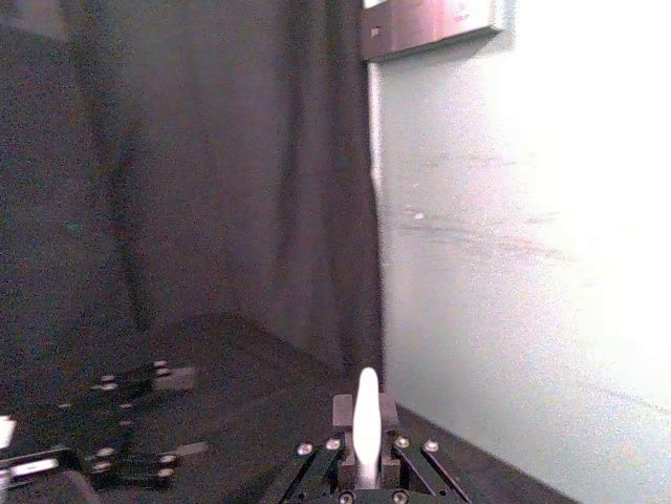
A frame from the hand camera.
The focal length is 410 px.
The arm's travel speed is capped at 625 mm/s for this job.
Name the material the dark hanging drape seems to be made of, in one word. Fabric
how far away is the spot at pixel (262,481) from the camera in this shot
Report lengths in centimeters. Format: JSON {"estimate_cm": 40.6}
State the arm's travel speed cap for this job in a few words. 625 mm/s
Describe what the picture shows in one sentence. A gripper holds a slim white object upright in front of a dark curtain and a scuffed pale wall, with another black robotic gripper at the lower left.
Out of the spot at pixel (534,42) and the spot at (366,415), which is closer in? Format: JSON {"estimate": "spot at (366,415)"}
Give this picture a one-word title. Workspace
